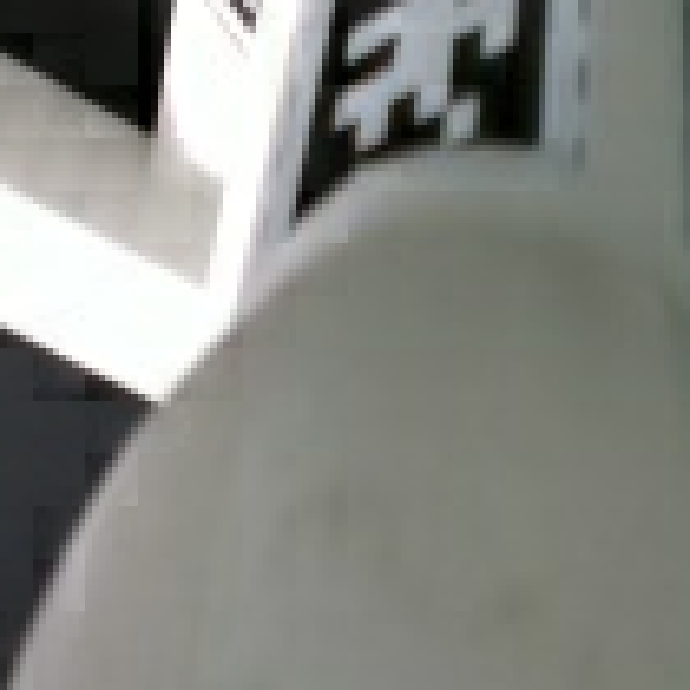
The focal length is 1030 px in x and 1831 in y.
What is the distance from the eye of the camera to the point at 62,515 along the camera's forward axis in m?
0.285

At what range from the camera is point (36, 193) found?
223 mm

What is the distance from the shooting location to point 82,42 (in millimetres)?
241

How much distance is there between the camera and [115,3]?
0.238 meters

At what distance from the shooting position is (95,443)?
0.277 meters

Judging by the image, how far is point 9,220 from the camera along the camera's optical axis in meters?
0.222

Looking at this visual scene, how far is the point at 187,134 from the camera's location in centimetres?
23.8

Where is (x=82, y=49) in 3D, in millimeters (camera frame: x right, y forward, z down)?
(-61, 242, -39)

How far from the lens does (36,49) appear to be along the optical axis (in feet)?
0.796

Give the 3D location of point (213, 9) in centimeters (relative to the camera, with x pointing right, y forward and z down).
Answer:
(-2.8, 22.3, -4.1)

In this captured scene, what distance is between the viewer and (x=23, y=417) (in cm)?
27.5

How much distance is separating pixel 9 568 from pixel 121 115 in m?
0.089

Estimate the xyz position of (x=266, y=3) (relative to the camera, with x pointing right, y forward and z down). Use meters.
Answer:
(-0.013, 0.172, -0.032)
